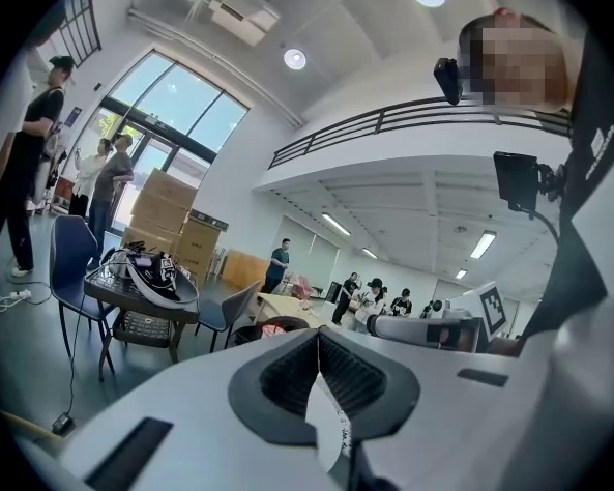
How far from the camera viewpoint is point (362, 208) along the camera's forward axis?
310.5cm

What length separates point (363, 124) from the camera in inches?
80.46

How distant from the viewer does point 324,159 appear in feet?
7.097

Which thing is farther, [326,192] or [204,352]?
[326,192]

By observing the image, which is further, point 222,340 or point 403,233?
point 403,233

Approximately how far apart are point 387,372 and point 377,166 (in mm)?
1945

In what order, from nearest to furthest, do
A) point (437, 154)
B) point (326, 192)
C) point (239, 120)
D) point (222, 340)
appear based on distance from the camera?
point (437, 154)
point (222, 340)
point (326, 192)
point (239, 120)

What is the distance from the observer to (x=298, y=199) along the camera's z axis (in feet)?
13.317

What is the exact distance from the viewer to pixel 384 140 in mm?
1520

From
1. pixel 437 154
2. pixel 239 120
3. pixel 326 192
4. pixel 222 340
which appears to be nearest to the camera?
pixel 437 154

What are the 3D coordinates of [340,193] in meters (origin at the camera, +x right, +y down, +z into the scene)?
(0.652, -1.043, 2.970)

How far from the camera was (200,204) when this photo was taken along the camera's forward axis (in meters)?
3.122

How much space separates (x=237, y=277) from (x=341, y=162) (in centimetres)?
339.4

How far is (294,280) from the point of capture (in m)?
4.288

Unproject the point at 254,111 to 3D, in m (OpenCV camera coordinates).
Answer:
(-1.449, -3.616, 3.359)

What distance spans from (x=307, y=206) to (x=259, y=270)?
2.195m

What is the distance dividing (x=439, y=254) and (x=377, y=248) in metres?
1.925

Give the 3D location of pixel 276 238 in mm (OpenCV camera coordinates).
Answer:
(-878, -197, 4514)

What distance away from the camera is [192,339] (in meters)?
1.170

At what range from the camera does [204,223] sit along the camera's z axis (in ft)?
7.207

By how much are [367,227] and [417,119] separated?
284.1 cm

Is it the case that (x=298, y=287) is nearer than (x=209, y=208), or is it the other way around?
(x=209, y=208)

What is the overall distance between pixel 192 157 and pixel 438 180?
4.765 metres
